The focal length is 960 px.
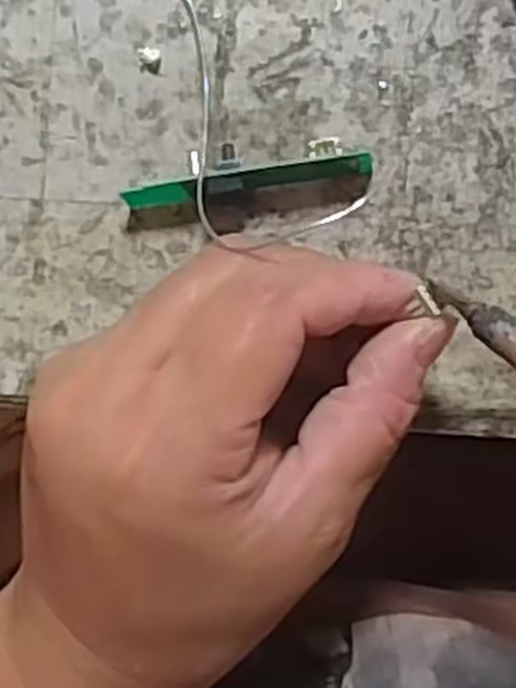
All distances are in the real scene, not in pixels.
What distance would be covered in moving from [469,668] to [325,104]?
16.1 centimetres

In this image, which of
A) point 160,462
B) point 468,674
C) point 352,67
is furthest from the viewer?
point 468,674

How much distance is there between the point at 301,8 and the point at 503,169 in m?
0.066

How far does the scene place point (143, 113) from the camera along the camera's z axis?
0.798 feet

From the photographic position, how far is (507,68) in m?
0.233

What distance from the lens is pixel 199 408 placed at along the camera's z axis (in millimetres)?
191

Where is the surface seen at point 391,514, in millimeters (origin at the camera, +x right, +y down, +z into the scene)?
(47, 59, 343)

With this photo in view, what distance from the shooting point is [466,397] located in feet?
0.821

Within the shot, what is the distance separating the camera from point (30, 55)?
243mm

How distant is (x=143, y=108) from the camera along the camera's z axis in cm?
24.3

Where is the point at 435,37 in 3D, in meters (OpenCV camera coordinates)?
(0.045, -0.078, 0.233)

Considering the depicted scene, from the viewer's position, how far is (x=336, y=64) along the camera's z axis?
0.774 ft

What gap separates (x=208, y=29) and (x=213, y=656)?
0.484 feet

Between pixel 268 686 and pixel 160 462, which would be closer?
pixel 160 462

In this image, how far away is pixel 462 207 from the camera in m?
0.240

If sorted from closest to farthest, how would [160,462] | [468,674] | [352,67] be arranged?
[160,462] → [352,67] → [468,674]

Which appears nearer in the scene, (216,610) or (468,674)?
(216,610)

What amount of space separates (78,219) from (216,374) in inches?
3.08

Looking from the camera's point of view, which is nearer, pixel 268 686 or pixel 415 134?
pixel 415 134

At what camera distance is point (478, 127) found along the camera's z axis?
0.774ft

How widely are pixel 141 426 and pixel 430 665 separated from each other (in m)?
0.139

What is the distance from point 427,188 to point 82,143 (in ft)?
0.292

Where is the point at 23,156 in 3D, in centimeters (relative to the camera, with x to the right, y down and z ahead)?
(-6.0, -4.8, 24.8)
